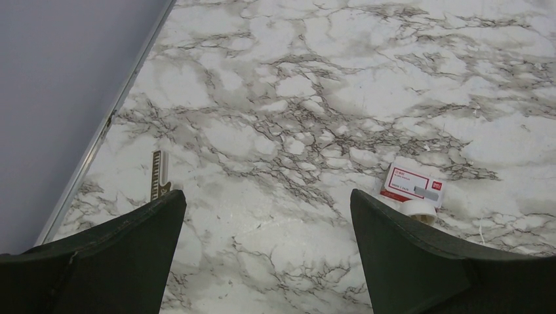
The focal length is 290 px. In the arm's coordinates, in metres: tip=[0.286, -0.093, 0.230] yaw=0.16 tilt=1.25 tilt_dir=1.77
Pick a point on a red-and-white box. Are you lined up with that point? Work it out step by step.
Red-and-white box: pixel (408, 186)
Spot straight below the gripper: (292, 240)
Error right in the image ≈ 0.142 m
Error up in the image ≈ 0.059 m
Image right, in the arm's axes = (cos(yaw), sin(yaw)) = (cos(0.16), sin(0.16)) = (0.987, 0.159)
Image up, in the arm's axes = (-sin(yaw), cos(yaw)) = (-0.159, 0.987)
Move = error right · image right + error up · image up = 0.142 · (0.987, 0.159) + 0.059 · (-0.159, 0.987) = (0.131, 0.081) m
New position = tip + move = (0.286, -0.093) + (0.131, 0.081) = (0.417, -0.012) m
Length of the move = √(0.131² + 0.081²) = 0.154 m
Lined up (within 0.02 m)? 0.154 ≥ 0.02, so no
